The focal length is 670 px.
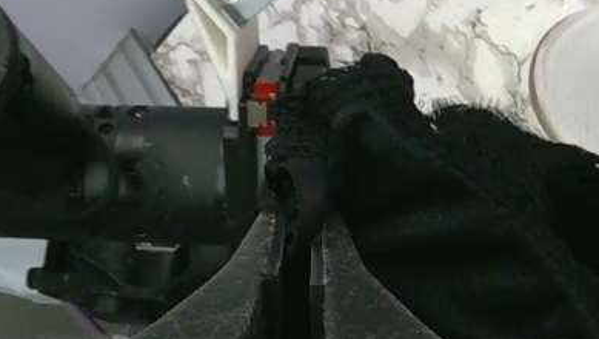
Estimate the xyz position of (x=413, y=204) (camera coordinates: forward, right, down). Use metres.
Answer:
(0.149, 0.026, 0.008)

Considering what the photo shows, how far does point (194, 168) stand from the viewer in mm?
248

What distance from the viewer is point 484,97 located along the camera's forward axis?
42.4 cm

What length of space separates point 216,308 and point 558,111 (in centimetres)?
30.0

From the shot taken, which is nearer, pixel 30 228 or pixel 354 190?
pixel 354 190

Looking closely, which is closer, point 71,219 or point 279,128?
point 279,128

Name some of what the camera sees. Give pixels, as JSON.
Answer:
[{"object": "black lace garment", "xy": [505, 230]}]

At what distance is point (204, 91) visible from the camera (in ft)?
1.922

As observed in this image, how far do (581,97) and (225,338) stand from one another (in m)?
0.319

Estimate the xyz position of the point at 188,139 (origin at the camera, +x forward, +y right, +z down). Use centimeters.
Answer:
(25.1, -4.1, -1.1)

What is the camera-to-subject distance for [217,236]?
257mm

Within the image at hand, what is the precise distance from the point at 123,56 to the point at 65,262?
32.7 cm

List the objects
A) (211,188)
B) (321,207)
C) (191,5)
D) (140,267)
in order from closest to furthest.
(321,207) → (191,5) → (211,188) → (140,267)

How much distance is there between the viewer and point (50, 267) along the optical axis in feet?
1.278

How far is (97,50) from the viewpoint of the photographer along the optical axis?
66.9cm

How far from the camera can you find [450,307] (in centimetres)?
14.5

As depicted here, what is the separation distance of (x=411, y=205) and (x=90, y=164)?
0.142m

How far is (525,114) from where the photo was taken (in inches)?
15.90
